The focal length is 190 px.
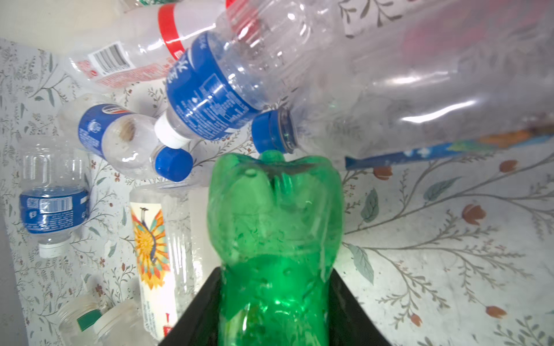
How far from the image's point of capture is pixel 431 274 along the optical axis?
0.132 metres

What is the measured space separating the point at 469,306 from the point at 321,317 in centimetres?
12.8

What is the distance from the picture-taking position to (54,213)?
0.862 ft

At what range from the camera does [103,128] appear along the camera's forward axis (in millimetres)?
182

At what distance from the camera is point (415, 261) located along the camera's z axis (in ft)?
0.443

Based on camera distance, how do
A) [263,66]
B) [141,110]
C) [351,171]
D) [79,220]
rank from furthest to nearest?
[79,220], [141,110], [351,171], [263,66]

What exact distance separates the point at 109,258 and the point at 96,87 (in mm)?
231

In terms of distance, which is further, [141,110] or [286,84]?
[141,110]

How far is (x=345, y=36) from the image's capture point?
146 millimetres

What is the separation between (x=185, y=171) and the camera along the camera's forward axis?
0.189 meters

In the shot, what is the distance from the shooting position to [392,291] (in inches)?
5.56

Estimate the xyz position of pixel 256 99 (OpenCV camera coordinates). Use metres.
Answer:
(-0.013, -0.043, 0.130)

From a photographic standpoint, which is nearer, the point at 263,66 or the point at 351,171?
the point at 263,66

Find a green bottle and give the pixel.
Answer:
(274,228)

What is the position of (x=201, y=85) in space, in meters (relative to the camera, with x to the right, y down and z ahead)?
(-0.048, -0.050, 0.125)

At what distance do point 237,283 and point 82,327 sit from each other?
1.136ft

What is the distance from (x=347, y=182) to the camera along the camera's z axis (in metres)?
0.151

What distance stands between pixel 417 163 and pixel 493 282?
80 mm
